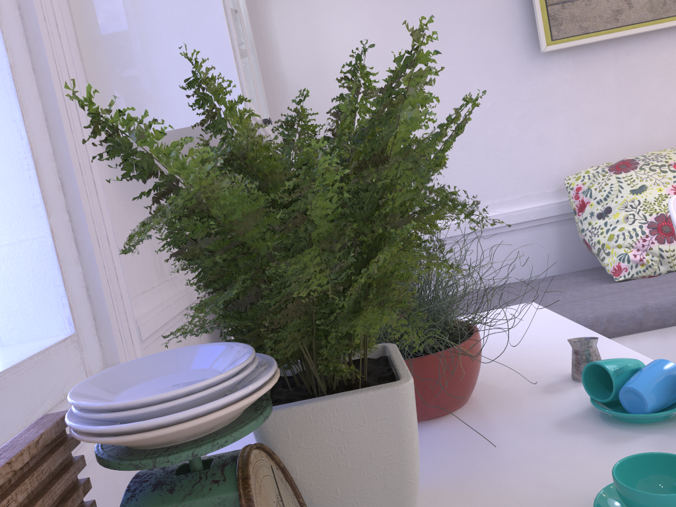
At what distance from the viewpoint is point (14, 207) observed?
1228mm

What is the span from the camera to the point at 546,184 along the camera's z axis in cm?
251

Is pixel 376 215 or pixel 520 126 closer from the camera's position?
pixel 376 215

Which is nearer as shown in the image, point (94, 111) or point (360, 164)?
point (94, 111)

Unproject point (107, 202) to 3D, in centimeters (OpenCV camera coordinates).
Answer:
(-57, -12, 144)

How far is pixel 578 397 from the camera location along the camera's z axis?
86 centimetres

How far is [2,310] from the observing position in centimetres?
125

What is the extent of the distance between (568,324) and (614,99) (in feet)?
5.36

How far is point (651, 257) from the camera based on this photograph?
2.05m

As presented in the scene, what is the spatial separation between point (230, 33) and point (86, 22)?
366mm

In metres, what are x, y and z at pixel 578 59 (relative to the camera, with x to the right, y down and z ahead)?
(1.01, -0.82, 2.47)

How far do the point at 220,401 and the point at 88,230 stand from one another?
3.52 feet

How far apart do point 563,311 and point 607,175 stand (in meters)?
0.72

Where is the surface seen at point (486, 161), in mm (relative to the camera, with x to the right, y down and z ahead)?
(632, -393, 2496)

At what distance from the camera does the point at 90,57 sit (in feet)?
4.95

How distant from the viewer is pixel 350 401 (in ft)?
1.80

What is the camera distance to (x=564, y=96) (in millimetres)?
2481

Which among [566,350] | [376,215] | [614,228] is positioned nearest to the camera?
[376,215]

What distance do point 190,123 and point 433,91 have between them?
1.27m

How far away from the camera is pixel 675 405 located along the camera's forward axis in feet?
2.47

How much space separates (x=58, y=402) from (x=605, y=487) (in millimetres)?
971

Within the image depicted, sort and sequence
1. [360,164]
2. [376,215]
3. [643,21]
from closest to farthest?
[360,164] → [376,215] → [643,21]

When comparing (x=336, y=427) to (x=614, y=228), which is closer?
(x=336, y=427)
